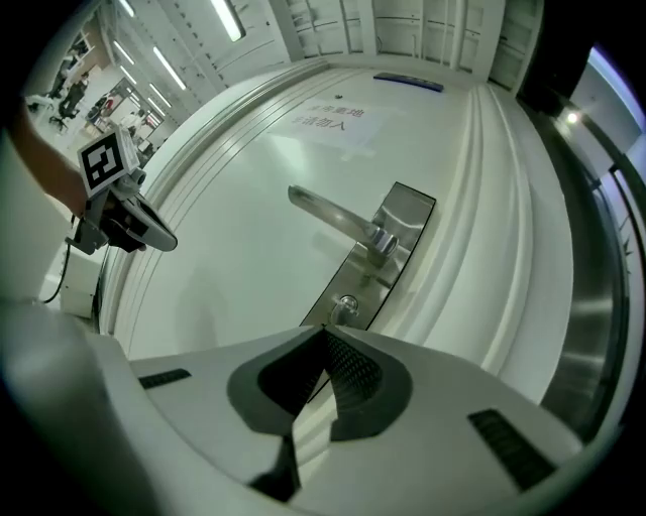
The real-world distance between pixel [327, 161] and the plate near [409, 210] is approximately 18.0 centimeters.
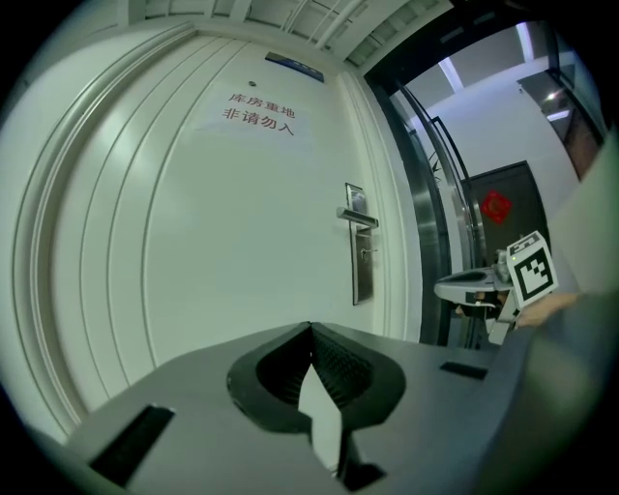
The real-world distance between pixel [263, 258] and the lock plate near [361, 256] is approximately 25.0 centimeters.
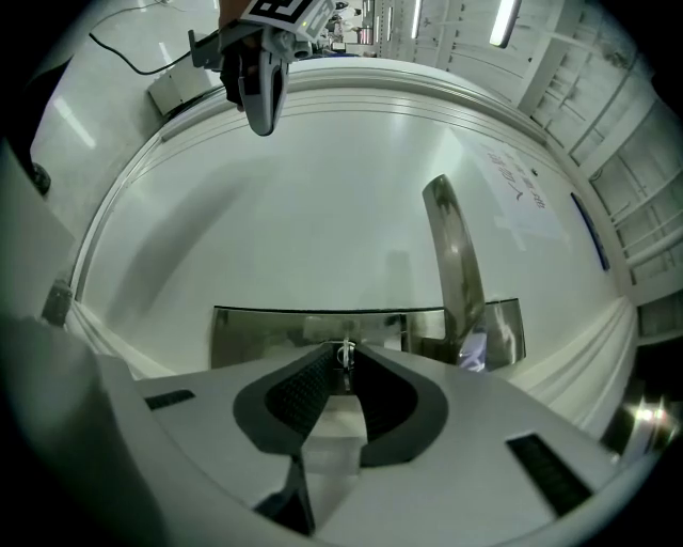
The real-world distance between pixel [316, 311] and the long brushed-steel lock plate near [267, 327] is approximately 4.6 centimeters.
